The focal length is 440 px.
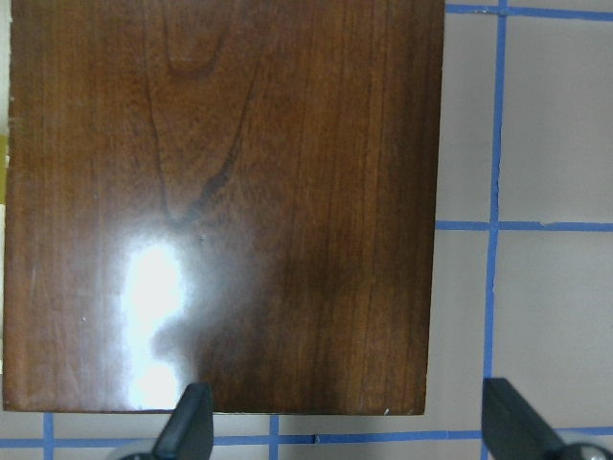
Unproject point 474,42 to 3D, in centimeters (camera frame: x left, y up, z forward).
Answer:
(-18.5, 21.1, 50.0)

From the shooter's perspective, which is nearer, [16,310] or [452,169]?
[16,310]

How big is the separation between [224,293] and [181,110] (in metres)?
0.118

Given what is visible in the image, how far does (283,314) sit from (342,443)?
0.292 m

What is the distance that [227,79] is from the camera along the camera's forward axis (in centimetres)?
28.0

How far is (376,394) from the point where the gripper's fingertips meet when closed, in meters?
0.141

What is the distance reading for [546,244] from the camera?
513 mm

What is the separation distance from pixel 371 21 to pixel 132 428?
0.465 metres

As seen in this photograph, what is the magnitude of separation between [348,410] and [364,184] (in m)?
0.147

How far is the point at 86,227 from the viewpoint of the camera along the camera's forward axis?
274 millimetres

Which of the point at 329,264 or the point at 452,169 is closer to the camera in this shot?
the point at 329,264

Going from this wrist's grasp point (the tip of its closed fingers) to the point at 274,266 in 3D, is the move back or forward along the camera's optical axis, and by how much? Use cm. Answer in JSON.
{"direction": "forward", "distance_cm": 12.3}

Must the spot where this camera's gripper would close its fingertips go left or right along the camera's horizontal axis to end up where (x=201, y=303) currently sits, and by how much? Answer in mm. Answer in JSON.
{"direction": "left", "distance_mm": 81}

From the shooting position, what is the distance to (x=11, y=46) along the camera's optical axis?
0.883ft

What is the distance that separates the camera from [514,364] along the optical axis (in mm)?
516

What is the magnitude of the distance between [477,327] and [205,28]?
0.422m

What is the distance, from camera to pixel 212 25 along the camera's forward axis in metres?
0.280

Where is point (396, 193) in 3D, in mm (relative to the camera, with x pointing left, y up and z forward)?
(-55, 23, 288)

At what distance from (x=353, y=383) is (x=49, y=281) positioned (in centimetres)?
20.2

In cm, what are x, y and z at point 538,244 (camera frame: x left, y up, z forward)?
(-26.4, -1.8, 51.2)

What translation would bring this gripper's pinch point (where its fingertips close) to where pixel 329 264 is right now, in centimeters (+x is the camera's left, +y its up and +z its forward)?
(-0.1, 3.5, 12.5)

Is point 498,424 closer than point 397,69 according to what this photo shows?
Yes

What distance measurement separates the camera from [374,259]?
28.8 cm

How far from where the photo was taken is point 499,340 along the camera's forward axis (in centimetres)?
51.3

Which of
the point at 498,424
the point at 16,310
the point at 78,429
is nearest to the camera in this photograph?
the point at 498,424

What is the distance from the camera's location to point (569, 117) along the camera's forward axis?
510mm

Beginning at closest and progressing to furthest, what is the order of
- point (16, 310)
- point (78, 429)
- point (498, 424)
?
point (498, 424), point (16, 310), point (78, 429)
